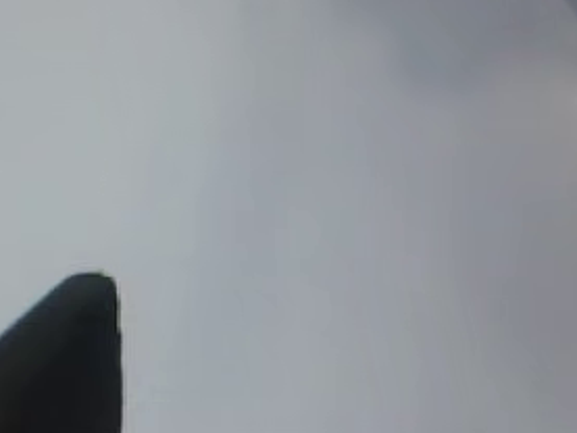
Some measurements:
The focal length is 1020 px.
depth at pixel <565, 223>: 29 cm.
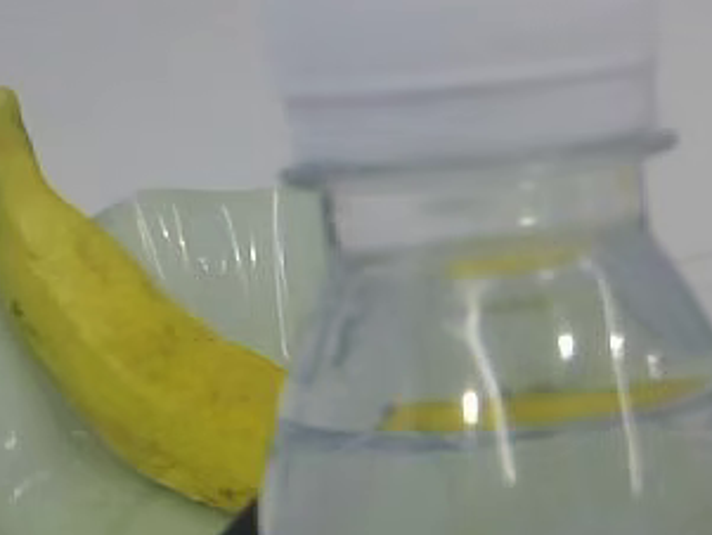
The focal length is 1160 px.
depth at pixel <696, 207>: 42 cm.
